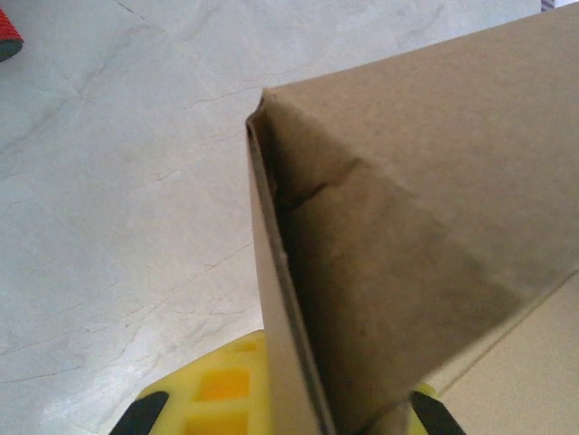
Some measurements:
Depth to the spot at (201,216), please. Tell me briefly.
Estimated at 11.0 inches.
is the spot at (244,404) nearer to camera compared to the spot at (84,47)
Yes.
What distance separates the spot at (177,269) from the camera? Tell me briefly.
10.8 inches, roughly.
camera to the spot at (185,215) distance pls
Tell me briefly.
It's 10.7 inches away.
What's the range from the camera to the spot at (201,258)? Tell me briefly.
Close to 11.1 inches.
